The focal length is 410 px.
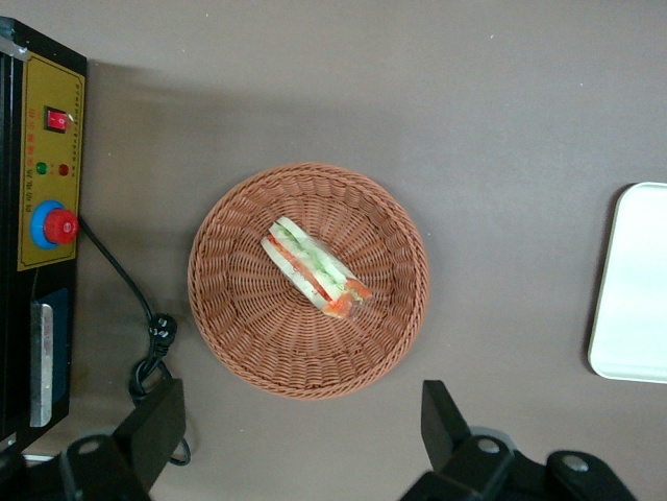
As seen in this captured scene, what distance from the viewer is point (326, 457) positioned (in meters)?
0.585

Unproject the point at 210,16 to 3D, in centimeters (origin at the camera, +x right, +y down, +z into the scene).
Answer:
(-15.9, -30.2, 50.6)

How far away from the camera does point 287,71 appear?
51.3cm

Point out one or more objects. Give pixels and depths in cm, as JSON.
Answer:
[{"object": "basket", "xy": [239, 313], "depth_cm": 53.9}, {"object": "sandwich", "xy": [312, 266], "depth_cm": 45.4}, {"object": "tray", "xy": [636, 281], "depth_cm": 53.7}]

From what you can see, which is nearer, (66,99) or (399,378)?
(66,99)

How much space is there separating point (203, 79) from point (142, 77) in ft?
0.263

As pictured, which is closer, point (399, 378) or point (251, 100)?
point (251, 100)

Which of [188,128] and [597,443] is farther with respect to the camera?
[597,443]

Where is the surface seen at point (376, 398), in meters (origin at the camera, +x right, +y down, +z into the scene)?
(0.057, 0.201, 0.570)

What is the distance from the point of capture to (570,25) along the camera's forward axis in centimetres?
49.8

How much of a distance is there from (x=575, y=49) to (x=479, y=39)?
0.394 feet

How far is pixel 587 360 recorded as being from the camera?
1.824 ft

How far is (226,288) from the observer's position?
53.3 cm

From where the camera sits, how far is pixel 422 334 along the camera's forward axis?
55.6cm

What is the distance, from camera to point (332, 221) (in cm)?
52.0

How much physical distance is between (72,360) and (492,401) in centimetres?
59.8

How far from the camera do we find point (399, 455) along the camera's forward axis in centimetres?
58.2

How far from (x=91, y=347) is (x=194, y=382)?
0.155 meters
